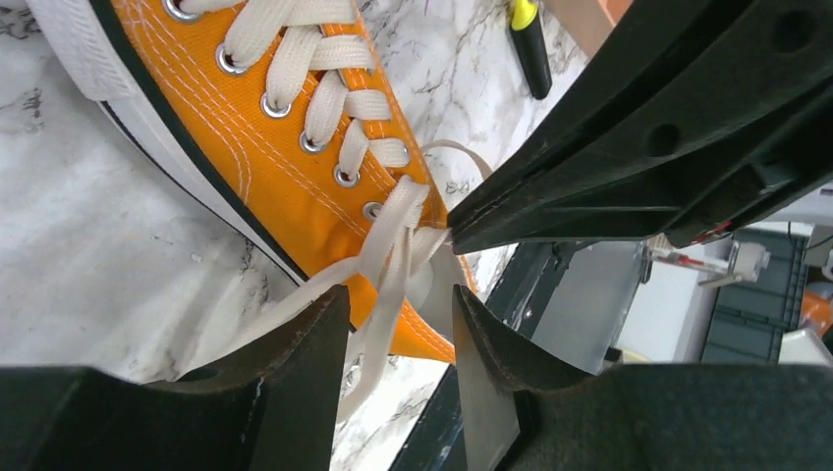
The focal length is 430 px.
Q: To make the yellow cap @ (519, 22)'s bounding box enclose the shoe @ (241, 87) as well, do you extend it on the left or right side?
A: left
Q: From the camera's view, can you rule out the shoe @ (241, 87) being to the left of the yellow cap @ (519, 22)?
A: no
